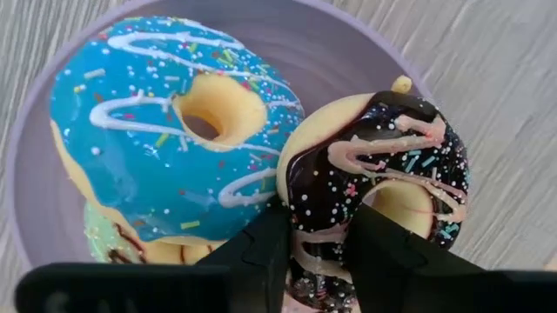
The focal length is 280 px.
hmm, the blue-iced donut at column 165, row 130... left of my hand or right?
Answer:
left
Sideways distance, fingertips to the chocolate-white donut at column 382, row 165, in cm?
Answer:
right by 2.0
